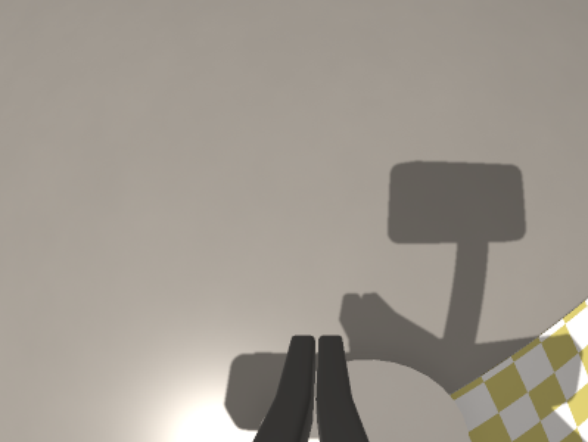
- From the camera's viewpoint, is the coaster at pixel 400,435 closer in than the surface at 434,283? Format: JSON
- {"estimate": true}
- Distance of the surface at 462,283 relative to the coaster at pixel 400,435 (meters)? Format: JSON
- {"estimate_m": 0.075}
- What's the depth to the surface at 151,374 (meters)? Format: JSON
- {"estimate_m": 0.163}
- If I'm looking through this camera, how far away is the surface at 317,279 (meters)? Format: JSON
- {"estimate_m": 0.171}
